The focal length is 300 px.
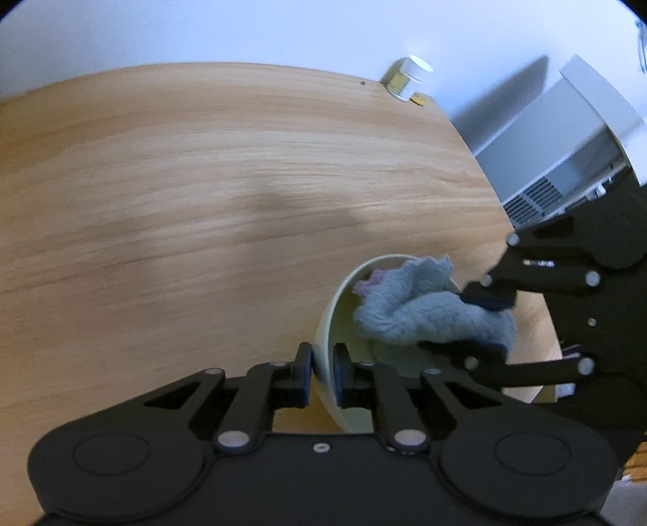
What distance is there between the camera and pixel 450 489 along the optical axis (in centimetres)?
4.1

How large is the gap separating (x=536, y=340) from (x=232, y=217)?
1.241 feet

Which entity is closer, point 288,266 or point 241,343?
point 241,343

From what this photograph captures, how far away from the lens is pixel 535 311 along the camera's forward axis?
0.34 m

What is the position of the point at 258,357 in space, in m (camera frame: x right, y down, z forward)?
(-0.042, 0.051, 0.181)

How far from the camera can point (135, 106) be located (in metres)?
0.21

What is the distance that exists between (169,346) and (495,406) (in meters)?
0.17

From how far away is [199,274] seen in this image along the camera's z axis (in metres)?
0.18

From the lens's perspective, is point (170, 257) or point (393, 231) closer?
point (170, 257)

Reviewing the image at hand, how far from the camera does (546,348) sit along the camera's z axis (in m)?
0.32

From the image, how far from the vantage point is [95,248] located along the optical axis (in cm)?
15.8

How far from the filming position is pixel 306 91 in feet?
0.99

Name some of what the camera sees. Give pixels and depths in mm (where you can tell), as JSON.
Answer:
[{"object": "white appliance", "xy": [566, 142], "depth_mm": 331}, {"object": "cloth", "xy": [425, 308], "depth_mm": 147}, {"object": "wooden table", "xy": [202, 202], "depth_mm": 203}, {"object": "yellow label", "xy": [402, 79], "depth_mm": 353}, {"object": "pale green bowl", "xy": [324, 324]}]

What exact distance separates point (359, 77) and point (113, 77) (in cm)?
32.3

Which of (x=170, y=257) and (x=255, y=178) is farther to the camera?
(x=255, y=178)

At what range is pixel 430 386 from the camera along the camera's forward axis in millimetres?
82

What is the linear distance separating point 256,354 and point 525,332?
12.52 inches

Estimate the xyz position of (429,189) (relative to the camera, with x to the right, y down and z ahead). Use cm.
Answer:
(11.8, -9.8, 32.0)
